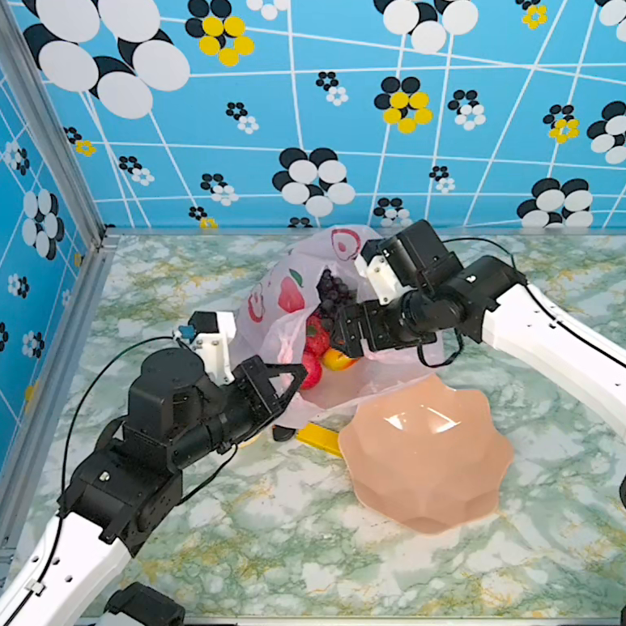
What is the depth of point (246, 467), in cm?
91.7
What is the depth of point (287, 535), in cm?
85.3
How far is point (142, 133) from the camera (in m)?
1.086
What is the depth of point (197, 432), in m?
0.586
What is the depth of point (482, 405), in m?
0.912
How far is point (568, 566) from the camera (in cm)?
82.4
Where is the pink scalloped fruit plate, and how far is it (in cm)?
(431, 455), 92.7 cm
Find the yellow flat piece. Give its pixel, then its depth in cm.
(319, 437), 93.7 cm
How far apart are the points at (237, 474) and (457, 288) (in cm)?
50.2
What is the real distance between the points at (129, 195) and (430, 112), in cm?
61.7
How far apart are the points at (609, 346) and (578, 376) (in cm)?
4.0
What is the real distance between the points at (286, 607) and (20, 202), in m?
0.770
